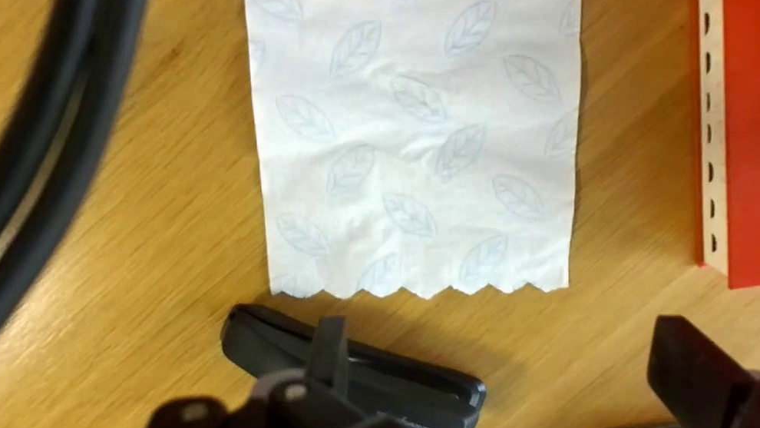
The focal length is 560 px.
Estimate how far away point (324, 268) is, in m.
0.360
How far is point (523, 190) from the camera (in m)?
0.351
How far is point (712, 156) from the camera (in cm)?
32.8
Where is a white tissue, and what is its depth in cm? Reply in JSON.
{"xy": [418, 86], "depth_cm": 33.6}
